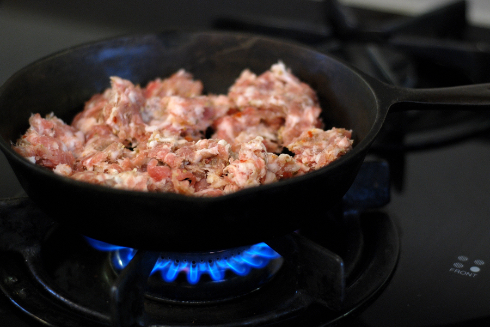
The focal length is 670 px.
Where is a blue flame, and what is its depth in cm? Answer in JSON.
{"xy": [195, 267], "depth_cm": 37.9}
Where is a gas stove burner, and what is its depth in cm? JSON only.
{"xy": [201, 271], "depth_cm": 37.9}
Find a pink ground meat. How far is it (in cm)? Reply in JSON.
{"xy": [179, 130], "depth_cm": 43.3}
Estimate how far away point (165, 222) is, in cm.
31.9
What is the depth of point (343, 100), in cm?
44.0
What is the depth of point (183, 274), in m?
0.385
